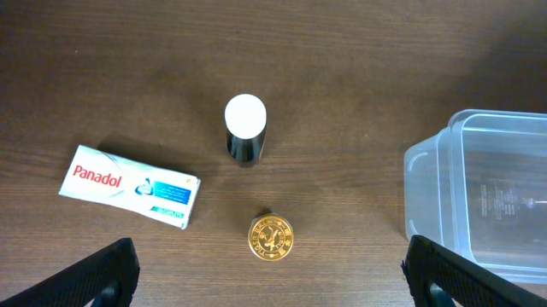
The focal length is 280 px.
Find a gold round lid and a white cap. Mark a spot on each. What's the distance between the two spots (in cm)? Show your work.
Gold round lid: at (270, 231), depth ≈ 24.3 cm
White cap: at (245, 109), depth ≈ 20.1 cm
Gap across the image ≈ 10.2 cm
Depth gap = 24.3 - 20.1 = 4.2 cm
Total distance = √(gap across the image² + depth gap²) = √(10.2² + 4.2²) = 11.0 cm
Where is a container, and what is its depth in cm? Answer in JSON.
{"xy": [475, 167], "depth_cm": 32.3}
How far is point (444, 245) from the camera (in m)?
0.220
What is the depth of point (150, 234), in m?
0.284
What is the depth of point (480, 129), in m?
0.263
